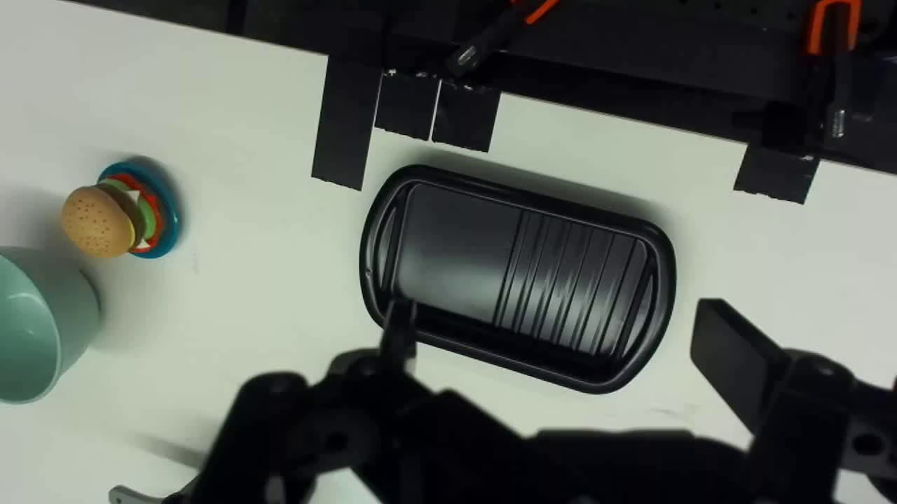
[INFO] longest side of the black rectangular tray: 25.7 cm.
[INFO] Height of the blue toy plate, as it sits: 1.7 cm.
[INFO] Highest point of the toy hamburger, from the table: 6.3 cm.
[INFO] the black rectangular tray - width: 14.9 cm.
